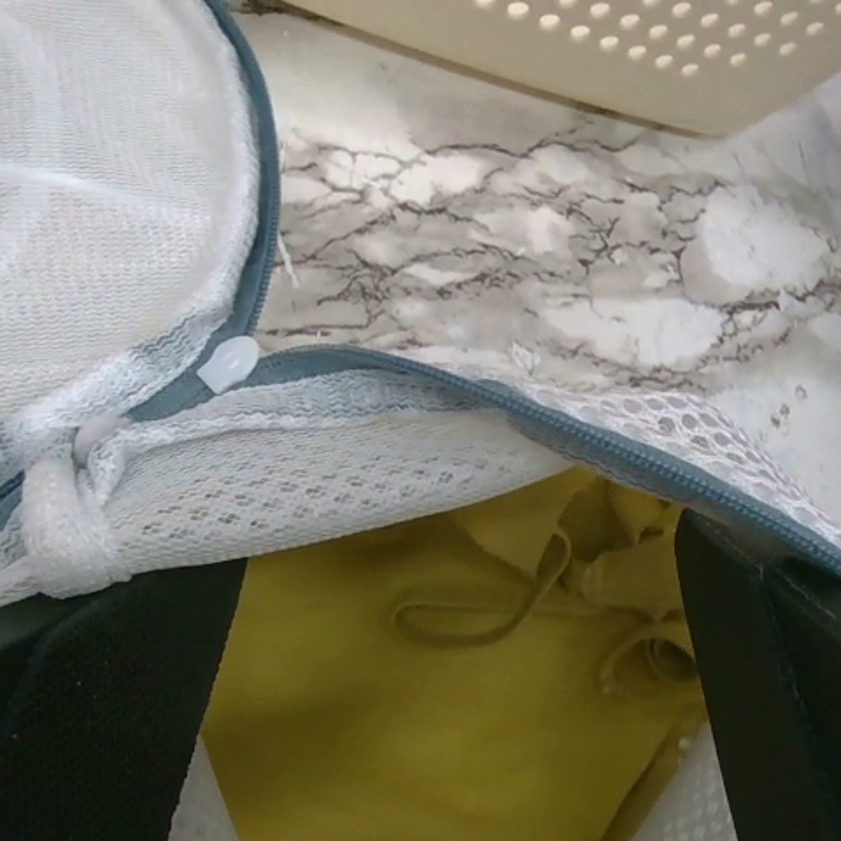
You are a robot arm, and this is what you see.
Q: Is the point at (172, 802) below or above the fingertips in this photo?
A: below
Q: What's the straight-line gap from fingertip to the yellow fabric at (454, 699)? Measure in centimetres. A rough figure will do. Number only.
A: 5
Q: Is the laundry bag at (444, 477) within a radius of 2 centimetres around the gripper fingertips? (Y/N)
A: N
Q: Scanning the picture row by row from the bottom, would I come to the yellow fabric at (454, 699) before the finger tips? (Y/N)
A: Y
